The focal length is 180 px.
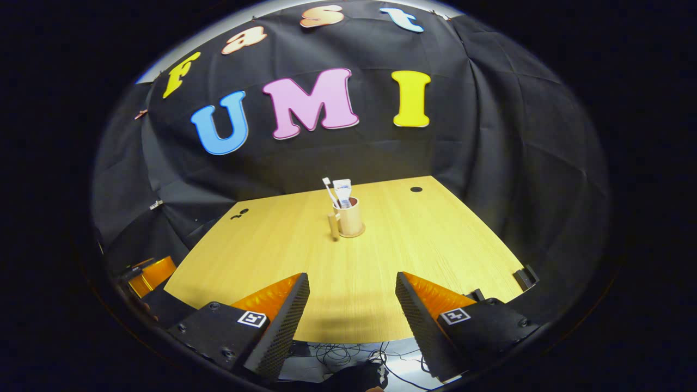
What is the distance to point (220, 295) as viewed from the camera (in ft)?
1.019

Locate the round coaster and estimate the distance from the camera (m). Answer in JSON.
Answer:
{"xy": [357, 234], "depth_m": 0.522}

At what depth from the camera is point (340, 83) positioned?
52.7 cm

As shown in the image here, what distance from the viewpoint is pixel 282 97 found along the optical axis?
535 mm

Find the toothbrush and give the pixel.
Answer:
[326,183]

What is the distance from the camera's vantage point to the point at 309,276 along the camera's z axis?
392 mm

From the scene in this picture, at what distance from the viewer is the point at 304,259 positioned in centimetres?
45.5

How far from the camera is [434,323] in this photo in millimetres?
63

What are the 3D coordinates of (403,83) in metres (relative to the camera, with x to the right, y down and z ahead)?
(0.219, -0.539, 0.529)

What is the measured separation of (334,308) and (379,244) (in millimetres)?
237

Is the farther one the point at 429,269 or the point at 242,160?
the point at 242,160

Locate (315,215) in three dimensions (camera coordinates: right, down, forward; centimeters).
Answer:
(-13.0, 6.3, 66.2)

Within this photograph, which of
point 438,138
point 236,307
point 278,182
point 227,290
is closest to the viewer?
point 236,307

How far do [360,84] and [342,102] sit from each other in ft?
0.379

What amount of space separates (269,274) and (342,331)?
0.864ft

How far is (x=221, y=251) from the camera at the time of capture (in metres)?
0.486

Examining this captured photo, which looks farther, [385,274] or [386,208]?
[386,208]

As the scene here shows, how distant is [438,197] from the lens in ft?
2.108

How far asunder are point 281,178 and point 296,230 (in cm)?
35.6
